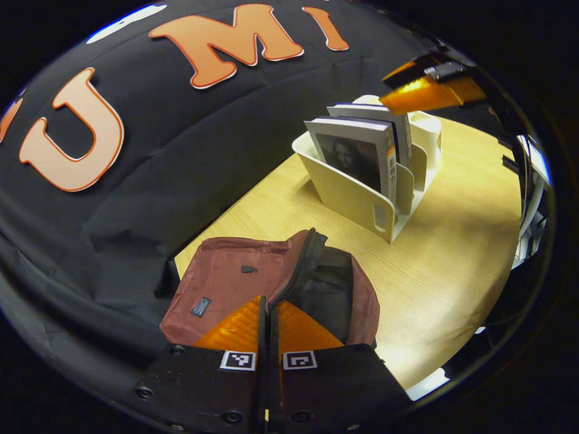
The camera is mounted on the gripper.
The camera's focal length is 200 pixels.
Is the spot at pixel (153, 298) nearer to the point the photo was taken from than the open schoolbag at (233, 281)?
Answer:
no
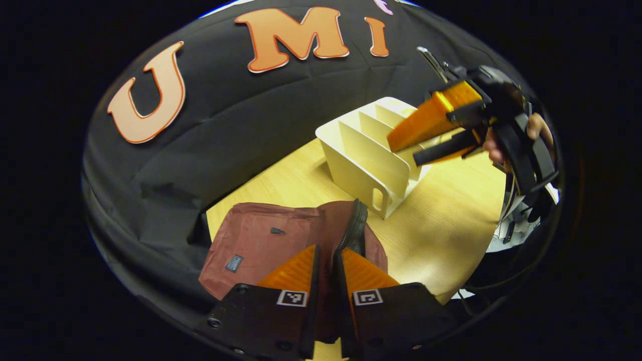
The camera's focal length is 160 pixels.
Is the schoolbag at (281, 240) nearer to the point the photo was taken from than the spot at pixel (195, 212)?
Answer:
yes
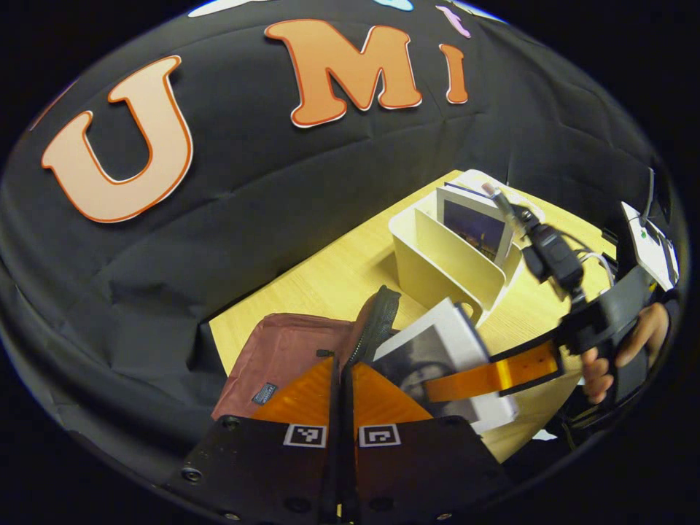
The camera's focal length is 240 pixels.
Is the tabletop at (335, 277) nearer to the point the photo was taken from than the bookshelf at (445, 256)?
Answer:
no
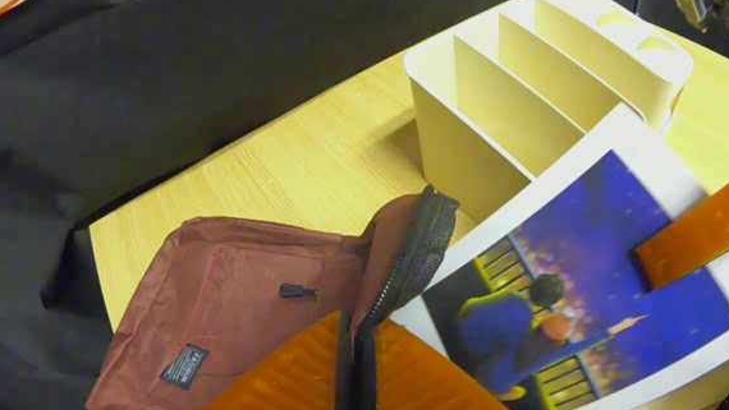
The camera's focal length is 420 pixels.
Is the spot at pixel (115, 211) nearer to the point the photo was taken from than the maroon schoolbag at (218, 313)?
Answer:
no
